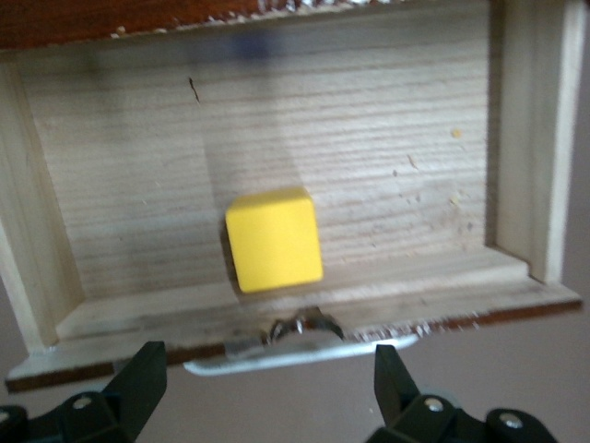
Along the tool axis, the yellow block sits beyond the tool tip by 5.9 cm.
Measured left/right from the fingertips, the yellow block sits 0.4 cm to the left.
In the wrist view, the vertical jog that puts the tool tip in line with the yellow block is 5.2 cm up.
